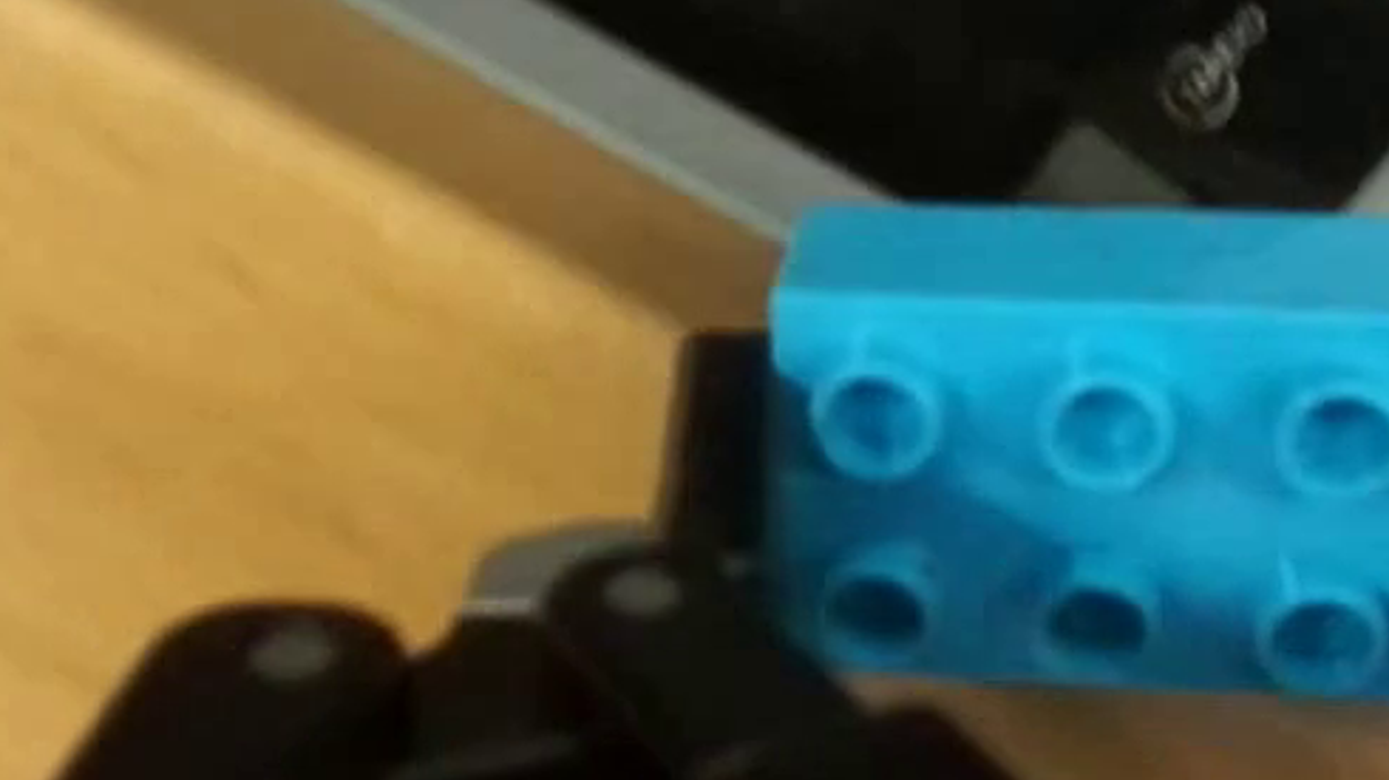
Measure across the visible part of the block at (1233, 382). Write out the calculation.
Real size ≈ 3.6 cm
Edge pixels: (1222, 692), (1240, 213)
Size in pixels = √((1240 − 1222)² + (692 − 213)²) = 479 px
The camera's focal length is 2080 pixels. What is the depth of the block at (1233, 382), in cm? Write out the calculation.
Distance = focal length × real size / size in pixels = 2080 × 3.6 / 479 = 15.6 cm
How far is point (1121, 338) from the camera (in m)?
0.149
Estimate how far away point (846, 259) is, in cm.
15.4
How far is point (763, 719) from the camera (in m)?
0.103
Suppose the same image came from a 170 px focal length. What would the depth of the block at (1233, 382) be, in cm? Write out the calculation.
Distance = focal length × real size / size in pixels = 170 × 3.6 / 479 = 1.3 cm
